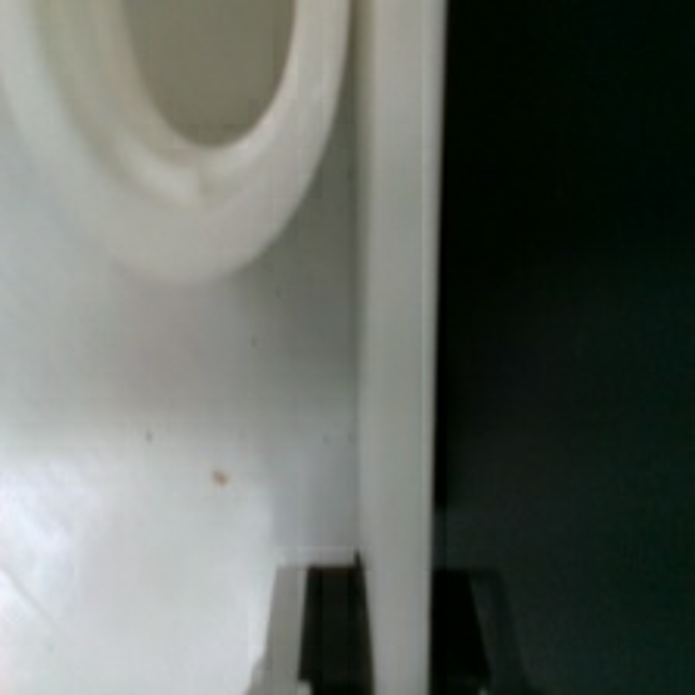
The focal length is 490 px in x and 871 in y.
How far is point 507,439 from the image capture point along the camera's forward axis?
99 mm

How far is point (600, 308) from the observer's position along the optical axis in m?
0.095

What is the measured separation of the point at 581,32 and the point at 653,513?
5.9 centimetres

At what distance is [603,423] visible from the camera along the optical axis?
0.100m

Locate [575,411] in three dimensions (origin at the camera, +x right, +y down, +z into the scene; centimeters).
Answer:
(4.5, 0.8, 9.8)

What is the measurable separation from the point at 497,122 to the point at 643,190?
29 mm

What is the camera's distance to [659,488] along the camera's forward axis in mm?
103

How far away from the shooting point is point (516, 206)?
9.0cm

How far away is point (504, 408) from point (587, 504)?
0.075 ft

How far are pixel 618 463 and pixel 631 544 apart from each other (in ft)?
0.039

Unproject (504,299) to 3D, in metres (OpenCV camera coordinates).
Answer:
(0.029, -0.005, 0.093)

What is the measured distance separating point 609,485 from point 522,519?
0.018 metres

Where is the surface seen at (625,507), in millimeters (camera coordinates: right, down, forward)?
(57, 20, 104)

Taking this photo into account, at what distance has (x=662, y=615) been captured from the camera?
4.31 inches

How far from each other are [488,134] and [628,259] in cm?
3.1

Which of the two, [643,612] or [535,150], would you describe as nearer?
[535,150]

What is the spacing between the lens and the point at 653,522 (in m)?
0.105

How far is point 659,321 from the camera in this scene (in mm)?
96

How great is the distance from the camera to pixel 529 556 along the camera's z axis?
104 millimetres

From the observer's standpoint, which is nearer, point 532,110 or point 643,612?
point 532,110
